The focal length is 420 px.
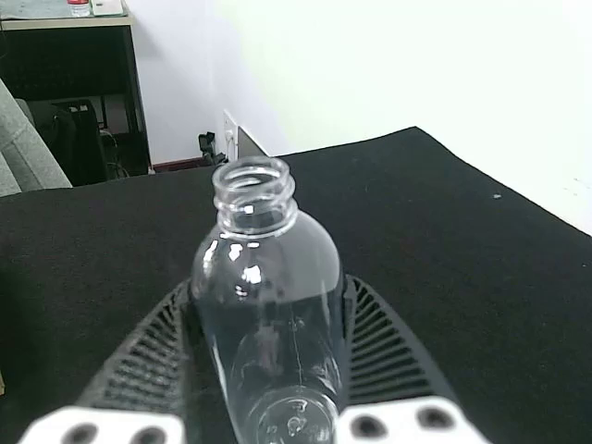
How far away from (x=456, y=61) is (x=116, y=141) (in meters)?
1.351

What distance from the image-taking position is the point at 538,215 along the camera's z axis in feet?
1.353

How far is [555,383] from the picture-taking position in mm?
271

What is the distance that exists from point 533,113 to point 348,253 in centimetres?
27.4

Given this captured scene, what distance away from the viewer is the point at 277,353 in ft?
0.380

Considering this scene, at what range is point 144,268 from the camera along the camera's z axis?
13.75 inches

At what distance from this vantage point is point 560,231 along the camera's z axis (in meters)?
0.393

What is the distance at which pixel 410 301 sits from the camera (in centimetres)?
32.5

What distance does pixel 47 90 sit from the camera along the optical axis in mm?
1387

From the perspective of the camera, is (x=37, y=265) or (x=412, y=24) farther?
(x=412, y=24)

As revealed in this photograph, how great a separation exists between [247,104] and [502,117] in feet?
2.693

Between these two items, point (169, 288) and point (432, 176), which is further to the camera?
point (432, 176)

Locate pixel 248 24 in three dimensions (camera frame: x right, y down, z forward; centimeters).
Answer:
(-10.6, -49.5, 107.3)

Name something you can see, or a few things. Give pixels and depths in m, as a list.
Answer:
- open bottle (267,319): 0.111 m

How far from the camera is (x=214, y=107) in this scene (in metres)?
1.500

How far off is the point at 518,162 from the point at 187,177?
37.4 cm

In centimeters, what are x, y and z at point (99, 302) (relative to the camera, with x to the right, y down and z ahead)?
(-14.4, 6.4, 31.9)

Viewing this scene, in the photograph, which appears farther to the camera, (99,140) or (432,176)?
(99,140)
